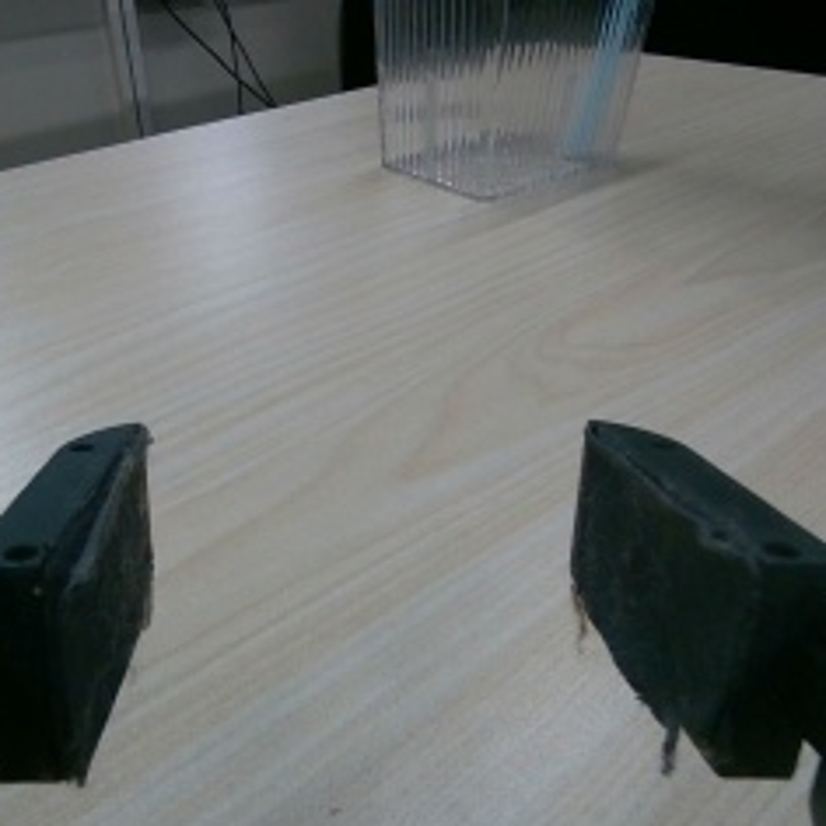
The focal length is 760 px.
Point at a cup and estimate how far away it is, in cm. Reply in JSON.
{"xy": [502, 71], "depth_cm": 31.6}
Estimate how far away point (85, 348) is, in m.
0.260
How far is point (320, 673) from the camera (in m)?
0.150
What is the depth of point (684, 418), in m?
0.212
